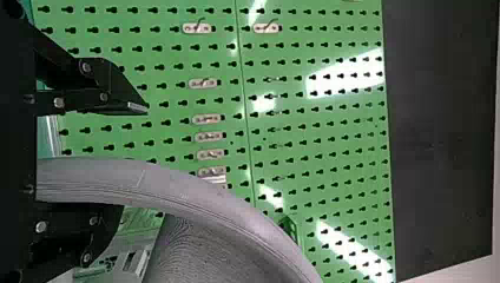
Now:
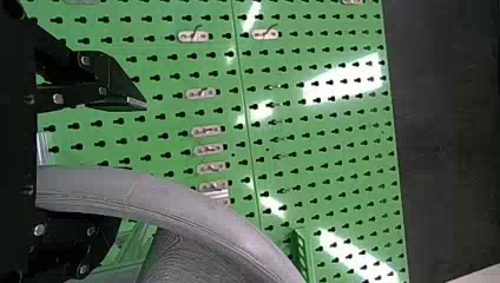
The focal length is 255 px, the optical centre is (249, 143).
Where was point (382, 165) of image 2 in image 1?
[374, 158]
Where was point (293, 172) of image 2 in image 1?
[288, 161]
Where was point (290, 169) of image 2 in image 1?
[286, 158]
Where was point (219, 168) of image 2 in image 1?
[218, 154]
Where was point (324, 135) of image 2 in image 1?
[320, 126]
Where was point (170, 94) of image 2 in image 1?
[173, 83]
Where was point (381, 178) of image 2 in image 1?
[373, 170]
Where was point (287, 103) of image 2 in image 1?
[284, 95]
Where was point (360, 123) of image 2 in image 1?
[355, 116]
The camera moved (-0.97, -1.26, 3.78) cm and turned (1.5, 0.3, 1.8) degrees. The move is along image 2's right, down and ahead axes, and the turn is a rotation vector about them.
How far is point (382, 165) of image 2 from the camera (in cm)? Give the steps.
In image 1: (374, 158)
Lens distortion: small
With the camera's turn undone = (374, 158) rotated by (-1.5, -0.3, -1.8) degrees = (373, 161)
Shift in x = 373 − 382 = -9 px, too small to triangulate
Depth ≈ 82.8 cm
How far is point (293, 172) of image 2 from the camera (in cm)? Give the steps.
In image 1: (288, 161)
Lens distortion: small
With the camera's turn undone = (288, 161) rotated by (-1.5, -0.3, -1.8) degrees = (287, 166)
Shift in x = 287 − 293 = -6 px, too small to triangulate
Depth ≈ 76.1 cm
